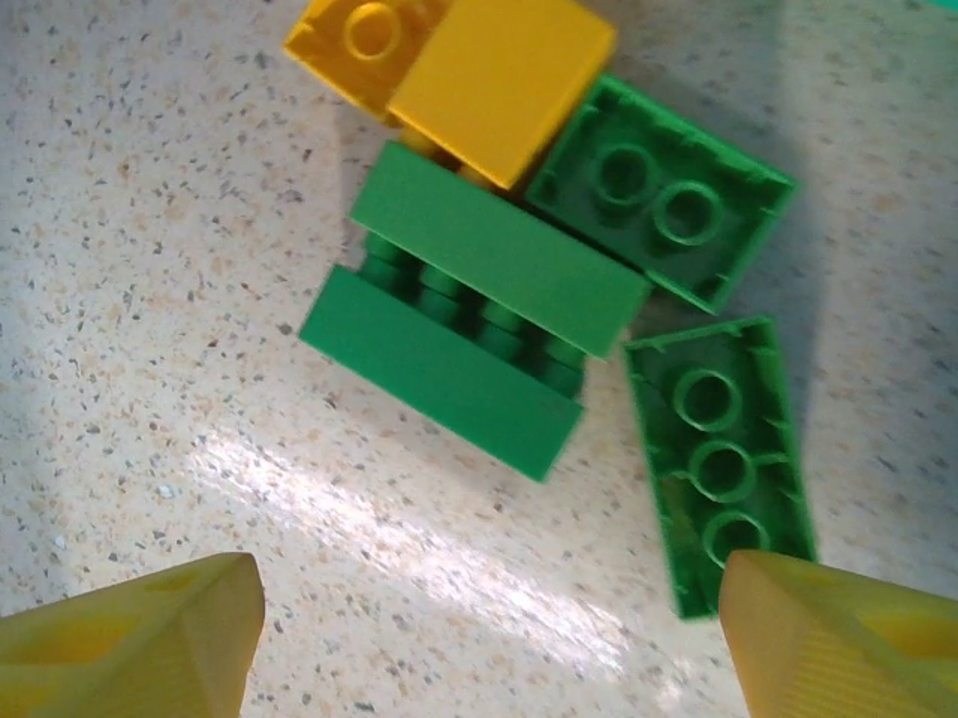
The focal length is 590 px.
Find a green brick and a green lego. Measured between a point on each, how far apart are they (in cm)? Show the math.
Green brick: pixel (457, 228), depth ≈ 12.3 cm
Green lego: pixel (710, 392), depth ≈ 13.0 cm
Gap across the image ≈ 6.6 cm
Depth gap = 13.0 − 12.3 = 0.7 cm
Distance = √(gap across the image² + depth gap²) = √(6.6² + 0.7²) = 6.6 cm
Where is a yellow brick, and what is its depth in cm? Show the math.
Pixel: (503, 71)
Edge pixels: (438, 29), (568, 114)
Apparent size = √((568 − 438)² + (114 − 29)²) = 155 px
Real size ≈ 3.2 cm
Distance = focal length × real size ÷ apparent size = 590 × 3.2 ÷ 155 = 12.2 cm
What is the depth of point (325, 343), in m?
0.130
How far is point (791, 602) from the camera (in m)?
0.074
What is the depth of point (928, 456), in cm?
14.0
